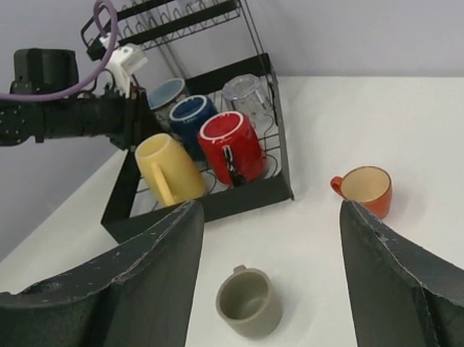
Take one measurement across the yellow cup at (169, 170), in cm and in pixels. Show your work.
Physical span ≈ 7.1 cm
Edge pixels: (148, 183), (189, 158)
Span in the image = √((189 − 148)² + (183 − 158)²) = 48 px
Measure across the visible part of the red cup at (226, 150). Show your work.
Physical span ≈ 8.1 cm
Edge pixels: (208, 159), (256, 137)
Span in the image = √((256 − 208)² + (159 − 137)²) = 53 px
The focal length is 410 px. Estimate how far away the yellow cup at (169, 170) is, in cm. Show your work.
Depth = focal length × physical span ÷ span in the image = 410 × 7.1 ÷ 48 = 60.6 cm
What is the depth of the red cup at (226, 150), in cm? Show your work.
Depth = focal length × physical span ÷ span in the image = 410 × 8.1 ÷ 53 = 62.7 cm
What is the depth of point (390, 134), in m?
0.654
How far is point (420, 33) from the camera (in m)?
0.697
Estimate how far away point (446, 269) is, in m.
0.087
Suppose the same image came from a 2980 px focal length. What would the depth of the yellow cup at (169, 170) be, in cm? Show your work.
Depth = focal length × physical span ÷ span in the image = 2980 × 7.1 ÷ 48 = 440.8 cm
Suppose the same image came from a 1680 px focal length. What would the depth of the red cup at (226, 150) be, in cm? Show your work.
Depth = focal length × physical span ÷ span in the image = 1680 × 8.1 ÷ 53 = 256.8 cm
